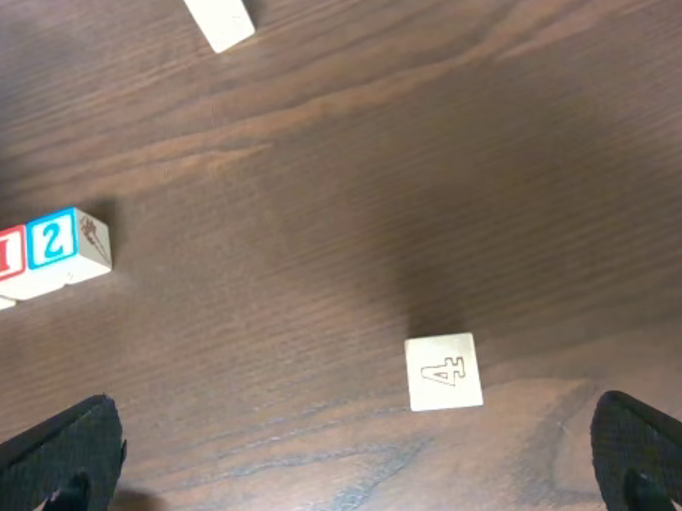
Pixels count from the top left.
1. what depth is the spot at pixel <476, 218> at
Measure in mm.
252mm.
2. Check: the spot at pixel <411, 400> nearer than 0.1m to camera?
No.
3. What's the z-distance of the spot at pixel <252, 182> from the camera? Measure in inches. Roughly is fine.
11in.
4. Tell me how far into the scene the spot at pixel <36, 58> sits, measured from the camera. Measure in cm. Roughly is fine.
34cm.
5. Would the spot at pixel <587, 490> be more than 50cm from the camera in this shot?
No.
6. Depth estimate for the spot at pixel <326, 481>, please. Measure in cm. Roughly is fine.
23cm.
